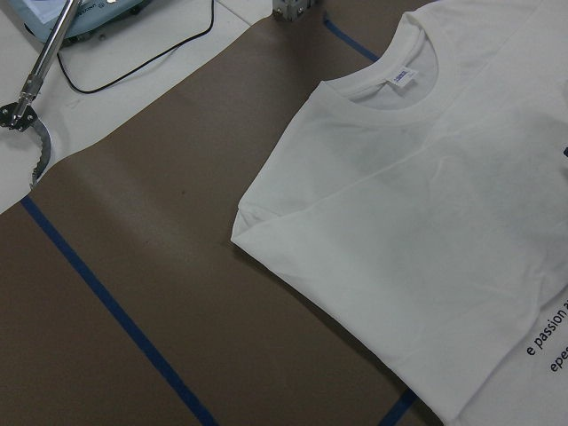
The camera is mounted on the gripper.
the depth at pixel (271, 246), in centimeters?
40.0 cm.
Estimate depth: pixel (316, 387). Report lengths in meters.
0.349 m.
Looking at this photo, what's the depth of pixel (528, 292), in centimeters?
37.4 cm.
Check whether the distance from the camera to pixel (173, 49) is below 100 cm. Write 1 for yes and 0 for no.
1
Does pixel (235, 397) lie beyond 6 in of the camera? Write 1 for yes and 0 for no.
1
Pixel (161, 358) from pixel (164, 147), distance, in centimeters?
22.0 cm.
